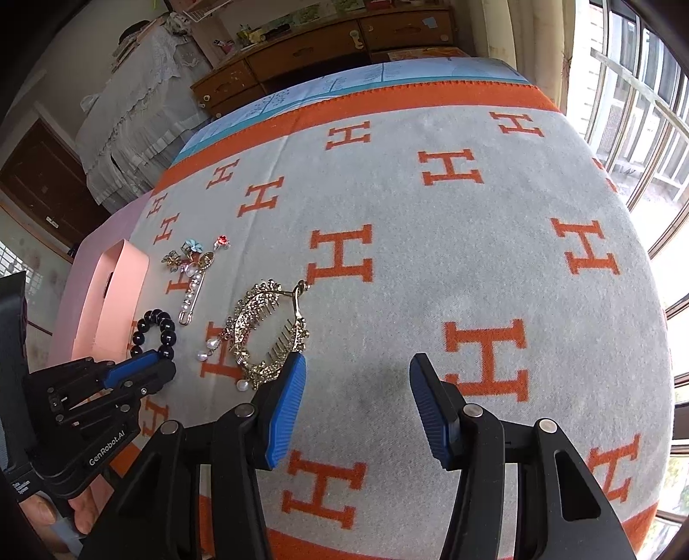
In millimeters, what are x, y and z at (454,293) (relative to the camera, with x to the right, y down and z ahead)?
(56, -2, 143)

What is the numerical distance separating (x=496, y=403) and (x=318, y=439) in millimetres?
99

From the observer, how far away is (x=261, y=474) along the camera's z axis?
0.13m

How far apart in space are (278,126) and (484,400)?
0.38 m

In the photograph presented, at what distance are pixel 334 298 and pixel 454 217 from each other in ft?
0.32

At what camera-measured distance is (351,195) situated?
19.6 cm

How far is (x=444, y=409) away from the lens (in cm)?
7.8

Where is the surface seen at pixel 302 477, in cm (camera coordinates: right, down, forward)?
(-3.1, 10.5, 12.5)

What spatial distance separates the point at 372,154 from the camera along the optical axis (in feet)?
0.69

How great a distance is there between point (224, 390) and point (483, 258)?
0.633ft

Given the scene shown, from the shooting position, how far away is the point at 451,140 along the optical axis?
194 millimetres

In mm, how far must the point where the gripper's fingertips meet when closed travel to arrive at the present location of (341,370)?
19

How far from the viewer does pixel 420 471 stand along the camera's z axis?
111mm

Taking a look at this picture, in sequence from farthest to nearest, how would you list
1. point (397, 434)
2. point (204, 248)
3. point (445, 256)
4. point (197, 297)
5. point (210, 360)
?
1. point (204, 248)
2. point (197, 297)
3. point (210, 360)
4. point (445, 256)
5. point (397, 434)

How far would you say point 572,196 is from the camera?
141 mm

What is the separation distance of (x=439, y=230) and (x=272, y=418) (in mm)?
144

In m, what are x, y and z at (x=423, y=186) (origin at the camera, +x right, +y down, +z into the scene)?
(0.050, -0.082, 0.180)

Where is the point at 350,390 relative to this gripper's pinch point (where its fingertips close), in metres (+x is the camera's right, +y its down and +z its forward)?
(-0.004, 0.015, 0.010)

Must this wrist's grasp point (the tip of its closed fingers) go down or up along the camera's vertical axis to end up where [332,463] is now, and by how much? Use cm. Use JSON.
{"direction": "down", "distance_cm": 5.6}

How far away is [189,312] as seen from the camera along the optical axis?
19.8cm

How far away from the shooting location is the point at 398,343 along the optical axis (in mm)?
142

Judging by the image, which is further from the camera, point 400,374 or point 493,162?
point 493,162

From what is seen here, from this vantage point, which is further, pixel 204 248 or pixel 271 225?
pixel 204 248

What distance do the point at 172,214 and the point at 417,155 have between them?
0.32 m

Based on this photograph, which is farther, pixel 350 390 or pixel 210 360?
pixel 210 360

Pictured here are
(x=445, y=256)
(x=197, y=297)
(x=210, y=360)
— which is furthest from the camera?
(x=197, y=297)

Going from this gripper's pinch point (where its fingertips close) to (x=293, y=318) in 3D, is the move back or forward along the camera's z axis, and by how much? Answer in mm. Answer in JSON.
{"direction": "forward", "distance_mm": 38}
